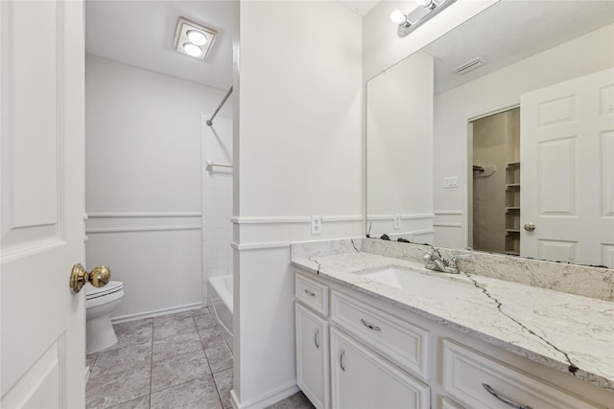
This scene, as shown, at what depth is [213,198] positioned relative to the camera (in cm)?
284

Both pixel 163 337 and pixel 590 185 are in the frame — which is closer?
pixel 590 185

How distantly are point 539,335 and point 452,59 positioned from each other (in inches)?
53.1

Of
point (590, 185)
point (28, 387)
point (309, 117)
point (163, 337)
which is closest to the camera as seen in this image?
point (28, 387)

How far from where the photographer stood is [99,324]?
1980mm

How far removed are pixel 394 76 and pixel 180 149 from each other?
7.42ft

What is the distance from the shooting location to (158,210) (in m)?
2.57

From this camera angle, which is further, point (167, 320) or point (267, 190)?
point (167, 320)

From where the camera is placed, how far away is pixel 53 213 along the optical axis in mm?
472

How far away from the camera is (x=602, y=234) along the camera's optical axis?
87 centimetres

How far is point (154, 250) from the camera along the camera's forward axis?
2.55 m

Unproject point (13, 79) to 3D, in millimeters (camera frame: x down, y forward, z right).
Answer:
(-186, 358, -434)

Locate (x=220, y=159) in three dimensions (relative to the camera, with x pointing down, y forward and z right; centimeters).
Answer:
(-54, 288, -103)

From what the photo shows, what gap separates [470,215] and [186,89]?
2966 millimetres

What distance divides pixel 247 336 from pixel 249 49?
5.29 feet

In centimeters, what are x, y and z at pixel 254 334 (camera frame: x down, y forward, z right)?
(74, 137, -30)

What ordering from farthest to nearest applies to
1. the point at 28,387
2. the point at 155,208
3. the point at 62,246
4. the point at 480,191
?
the point at 155,208
the point at 480,191
the point at 62,246
the point at 28,387

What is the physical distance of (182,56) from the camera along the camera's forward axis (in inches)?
91.4

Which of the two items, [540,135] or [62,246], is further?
[540,135]

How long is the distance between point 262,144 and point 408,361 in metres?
1.21

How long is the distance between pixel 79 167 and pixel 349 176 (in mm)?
1441

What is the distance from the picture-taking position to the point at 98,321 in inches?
77.9

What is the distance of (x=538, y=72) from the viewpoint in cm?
101
